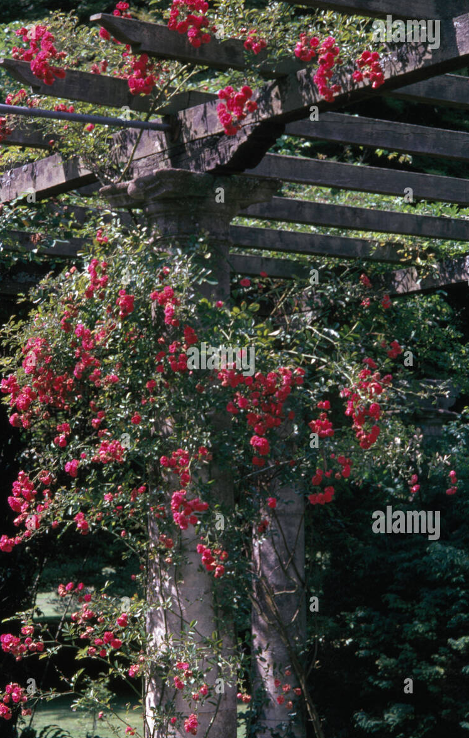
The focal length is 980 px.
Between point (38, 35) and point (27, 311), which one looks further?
point (27, 311)

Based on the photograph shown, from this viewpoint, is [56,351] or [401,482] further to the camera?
[401,482]

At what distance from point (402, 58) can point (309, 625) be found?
506 centimetres

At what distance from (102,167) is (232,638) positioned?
258cm

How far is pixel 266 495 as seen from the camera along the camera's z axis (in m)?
4.85

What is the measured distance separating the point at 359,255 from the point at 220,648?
389cm

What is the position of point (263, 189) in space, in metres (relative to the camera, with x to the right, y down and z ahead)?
(0.15, -0.92, 5.05)

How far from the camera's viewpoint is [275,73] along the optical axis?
4.34 meters

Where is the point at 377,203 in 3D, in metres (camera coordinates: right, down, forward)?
(1.11, -1.29, 7.67)

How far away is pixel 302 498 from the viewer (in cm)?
719

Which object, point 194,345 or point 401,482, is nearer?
point 194,345

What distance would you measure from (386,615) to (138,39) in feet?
16.5

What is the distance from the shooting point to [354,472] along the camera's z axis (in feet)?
20.5

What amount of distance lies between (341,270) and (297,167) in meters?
2.23

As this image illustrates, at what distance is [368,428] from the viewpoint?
4798mm

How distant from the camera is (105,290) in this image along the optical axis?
4.82 m

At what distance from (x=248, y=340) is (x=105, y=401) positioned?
2.73ft

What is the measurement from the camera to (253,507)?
4899 millimetres

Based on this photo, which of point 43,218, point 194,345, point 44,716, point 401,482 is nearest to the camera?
point 194,345

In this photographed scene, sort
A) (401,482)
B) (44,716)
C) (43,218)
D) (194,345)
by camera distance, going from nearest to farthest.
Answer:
(194,345) → (43,218) → (401,482) → (44,716)

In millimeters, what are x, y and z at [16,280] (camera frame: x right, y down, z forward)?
(-1567, -631, 7028)

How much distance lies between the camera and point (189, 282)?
4.57 meters

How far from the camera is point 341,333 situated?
18.1ft
